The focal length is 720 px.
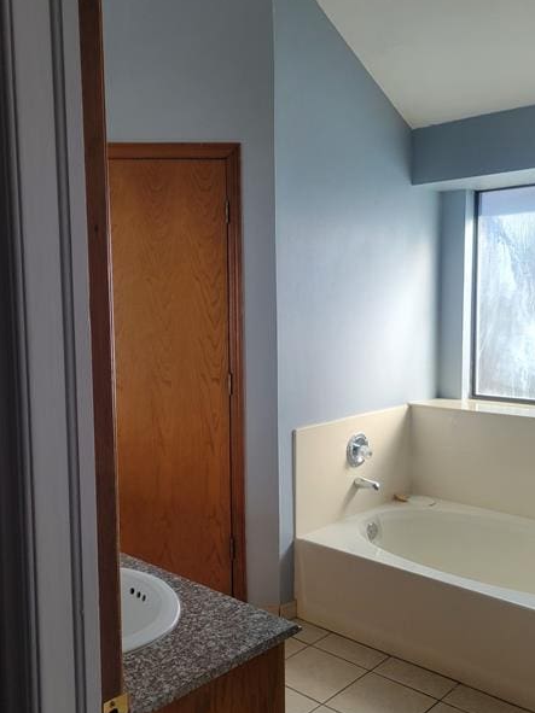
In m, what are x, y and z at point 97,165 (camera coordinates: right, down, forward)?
(-0.19, -0.22, 0.82)

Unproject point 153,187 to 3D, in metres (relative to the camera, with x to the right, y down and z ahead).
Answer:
(-0.47, -0.70, 2.95)

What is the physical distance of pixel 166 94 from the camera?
2.85 meters

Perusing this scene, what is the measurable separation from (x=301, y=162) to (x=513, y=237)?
4.89ft

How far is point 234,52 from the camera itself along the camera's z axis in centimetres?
290

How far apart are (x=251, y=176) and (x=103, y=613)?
92.5 inches

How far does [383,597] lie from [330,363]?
1.06 meters

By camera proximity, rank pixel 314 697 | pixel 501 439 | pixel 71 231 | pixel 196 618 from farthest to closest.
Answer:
pixel 501 439 → pixel 314 697 → pixel 196 618 → pixel 71 231

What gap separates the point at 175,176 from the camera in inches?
116

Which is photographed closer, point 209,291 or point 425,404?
point 209,291

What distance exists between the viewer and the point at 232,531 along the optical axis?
3112 millimetres

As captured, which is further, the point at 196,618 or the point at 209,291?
the point at 209,291

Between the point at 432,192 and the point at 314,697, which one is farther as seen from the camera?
the point at 432,192

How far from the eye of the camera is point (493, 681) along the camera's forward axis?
8.68ft

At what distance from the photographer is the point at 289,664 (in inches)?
114

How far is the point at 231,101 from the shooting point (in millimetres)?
2915

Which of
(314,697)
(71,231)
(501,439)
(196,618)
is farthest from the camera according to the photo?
(501,439)

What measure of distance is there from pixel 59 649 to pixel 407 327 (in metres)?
3.27

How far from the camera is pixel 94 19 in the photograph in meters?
0.80

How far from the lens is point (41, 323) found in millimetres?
760

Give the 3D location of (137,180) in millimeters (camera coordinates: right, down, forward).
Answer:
(-534, -722, 2933)

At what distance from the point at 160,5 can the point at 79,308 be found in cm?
243

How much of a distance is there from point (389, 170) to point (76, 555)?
10.5 ft
